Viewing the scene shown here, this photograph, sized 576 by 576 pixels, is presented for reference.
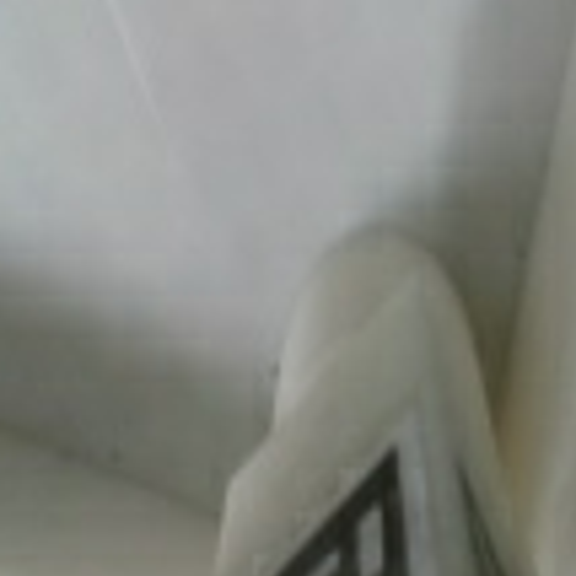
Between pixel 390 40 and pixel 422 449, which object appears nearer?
pixel 422 449

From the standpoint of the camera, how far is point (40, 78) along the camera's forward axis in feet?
0.439

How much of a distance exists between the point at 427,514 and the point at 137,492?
76mm

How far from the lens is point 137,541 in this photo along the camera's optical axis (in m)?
0.135

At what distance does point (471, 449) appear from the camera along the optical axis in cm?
9.1

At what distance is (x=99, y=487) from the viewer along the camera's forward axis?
0.465 ft

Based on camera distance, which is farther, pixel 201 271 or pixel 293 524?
pixel 201 271

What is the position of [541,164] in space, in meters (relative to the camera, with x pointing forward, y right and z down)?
(0.131, 0.040, -0.011)

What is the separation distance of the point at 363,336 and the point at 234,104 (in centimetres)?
3.4

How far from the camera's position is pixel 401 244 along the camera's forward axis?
132 millimetres

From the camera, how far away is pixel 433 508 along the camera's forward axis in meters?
0.078

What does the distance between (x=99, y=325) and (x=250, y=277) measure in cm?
2.5

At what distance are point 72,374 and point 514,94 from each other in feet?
0.247

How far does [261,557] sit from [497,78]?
6.0 cm

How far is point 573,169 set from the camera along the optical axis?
0.119 metres

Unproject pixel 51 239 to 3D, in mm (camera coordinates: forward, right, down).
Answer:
(138, -37, -4)

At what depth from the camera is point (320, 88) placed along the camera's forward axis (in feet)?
0.431

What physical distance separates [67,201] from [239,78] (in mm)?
30

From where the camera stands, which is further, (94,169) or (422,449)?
(94,169)

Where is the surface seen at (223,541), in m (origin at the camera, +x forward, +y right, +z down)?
(0.104, -0.008, 0.017)

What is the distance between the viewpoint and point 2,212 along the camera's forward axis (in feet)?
0.452
